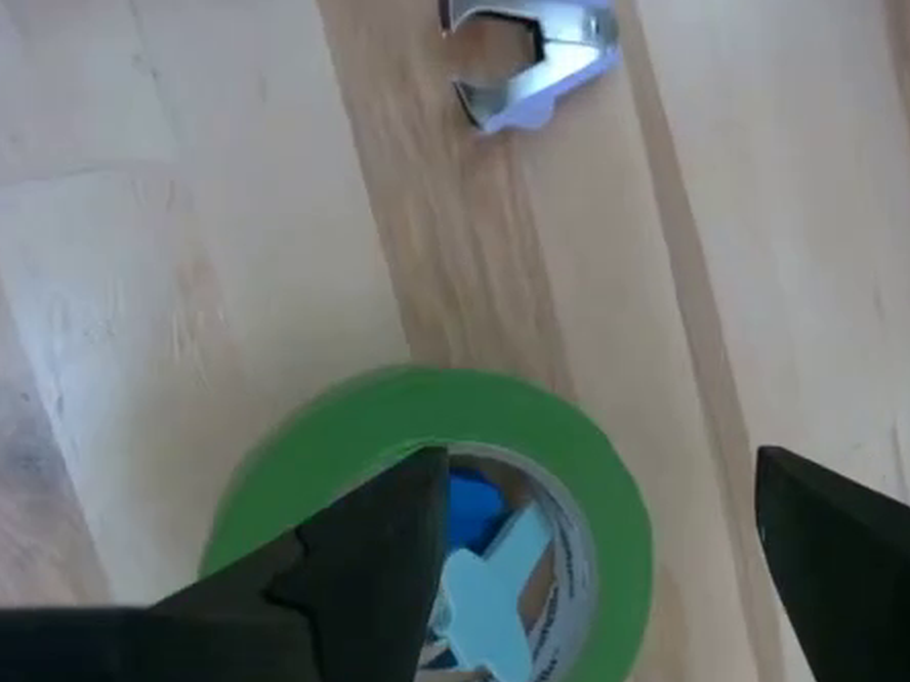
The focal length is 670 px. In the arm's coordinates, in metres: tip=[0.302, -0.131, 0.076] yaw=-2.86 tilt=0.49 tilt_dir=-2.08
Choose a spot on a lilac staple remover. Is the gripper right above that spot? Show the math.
Lilac staple remover: at (556, 72)
Spot straight below the gripper: (493, 430)
Gap right in the picture ≈ 0.021 m
Gap up in the picture ≈ 0.099 m
Picture right, in the arm's axes = (cos(yaw), sin(yaw)) = (cos(-2.86), sin(-2.86)) = (-0.961, -0.278)
Picture up, in the arm's axes = (-sin(yaw), cos(yaw)) = (0.278, -0.961)
Move = gap right × picture right + gap up × picture up = 0.021 × (-0.961, -0.278) + 0.099 × (0.278, -0.961) = (0.007, -0.101) m
Target = tip + move = (0.302, -0.131) + (0.007, -0.101) = (0.309, -0.232) m
Distance to move = √(0.007² + (-0.101)²) = 0.101 m
Lined up (within 0.02 m)? 0.101 ≥ 0.02, so no
